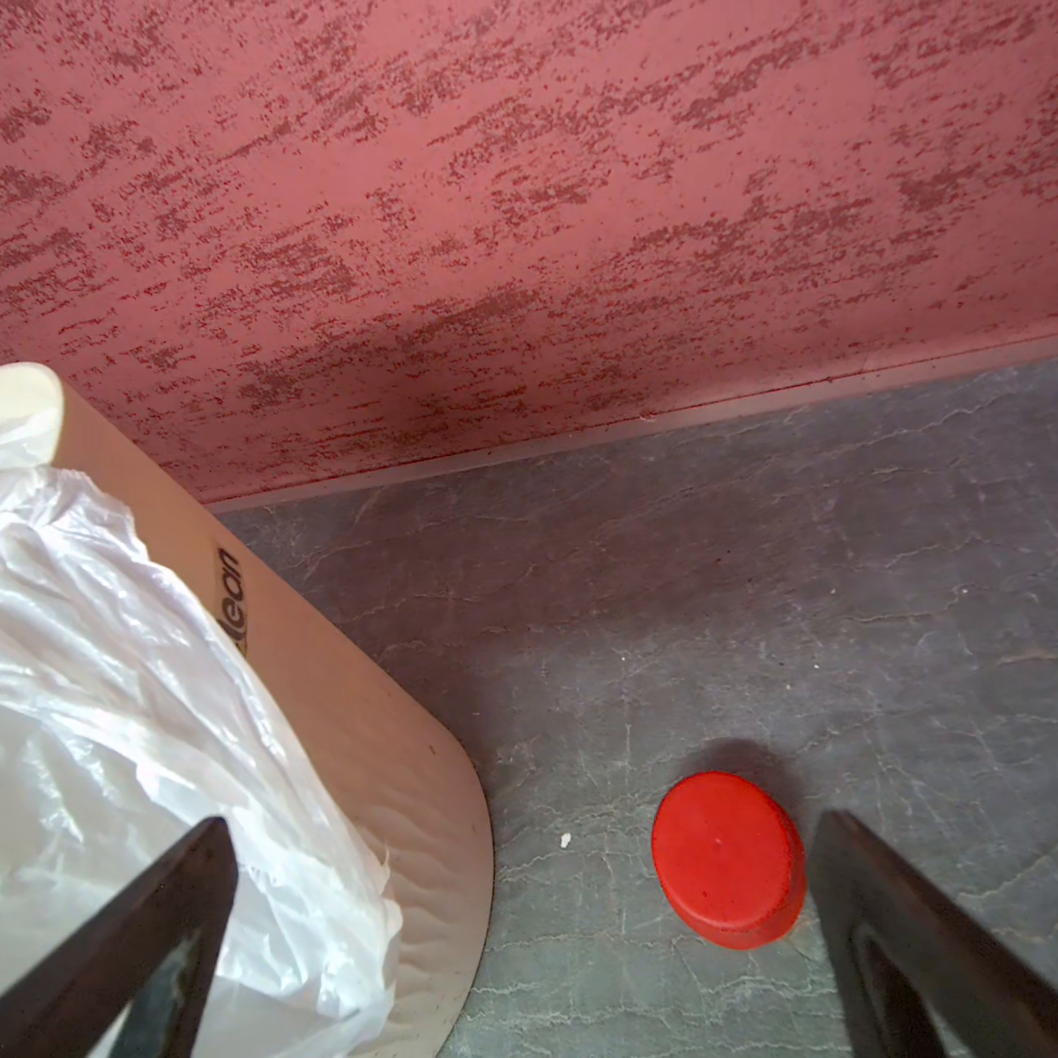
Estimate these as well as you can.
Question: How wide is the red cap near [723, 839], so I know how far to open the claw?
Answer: 0.067 metres.

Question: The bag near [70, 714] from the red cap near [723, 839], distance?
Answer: 0.269 metres.

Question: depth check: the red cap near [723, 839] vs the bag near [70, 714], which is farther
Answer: The red cap.

